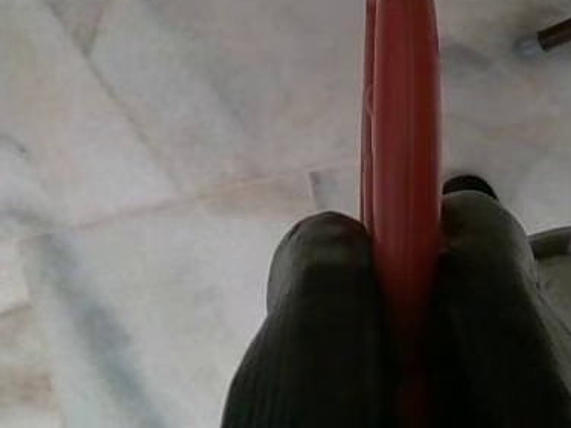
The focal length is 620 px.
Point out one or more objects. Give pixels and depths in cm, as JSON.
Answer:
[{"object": "thin red bar", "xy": [405, 44], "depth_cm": 7.7}, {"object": "floor", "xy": [84, 60], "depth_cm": 69.2}]

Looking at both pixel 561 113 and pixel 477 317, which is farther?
pixel 561 113

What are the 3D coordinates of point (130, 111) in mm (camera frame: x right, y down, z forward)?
(-167, -111, 686)

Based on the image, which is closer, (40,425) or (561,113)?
(561,113)

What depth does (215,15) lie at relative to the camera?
0.656m

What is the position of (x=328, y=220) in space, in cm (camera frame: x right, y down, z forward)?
(0.6, 0.1, 8.2)

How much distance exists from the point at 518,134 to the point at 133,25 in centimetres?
42.5

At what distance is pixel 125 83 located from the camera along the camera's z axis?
684mm

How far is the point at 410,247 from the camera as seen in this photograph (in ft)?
0.238

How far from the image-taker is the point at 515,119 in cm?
59.9

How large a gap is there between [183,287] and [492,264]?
0.640 m

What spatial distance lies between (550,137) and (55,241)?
54.8cm

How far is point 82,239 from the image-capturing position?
71.1 centimetres

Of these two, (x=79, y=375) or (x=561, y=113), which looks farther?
(x=79, y=375)

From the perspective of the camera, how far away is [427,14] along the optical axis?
7.8 centimetres

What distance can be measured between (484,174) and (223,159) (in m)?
0.276

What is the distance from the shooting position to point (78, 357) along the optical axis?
0.723m

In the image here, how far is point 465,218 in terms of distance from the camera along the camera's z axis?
0.076m
